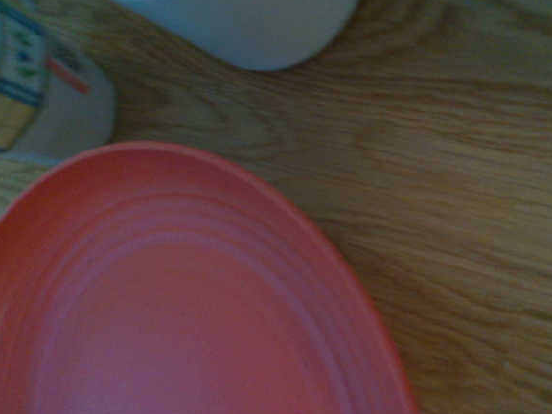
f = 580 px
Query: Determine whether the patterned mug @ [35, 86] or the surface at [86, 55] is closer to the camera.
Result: the patterned mug @ [35, 86]
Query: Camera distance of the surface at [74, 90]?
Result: Maybe 26.4 centimetres.
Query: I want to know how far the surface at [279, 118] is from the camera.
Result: It's 25.8 centimetres away.
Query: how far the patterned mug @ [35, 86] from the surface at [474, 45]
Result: About 17.7 centimetres apart.
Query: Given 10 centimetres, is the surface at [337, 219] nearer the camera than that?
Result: no
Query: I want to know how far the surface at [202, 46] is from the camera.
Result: That's 23.4 centimetres.
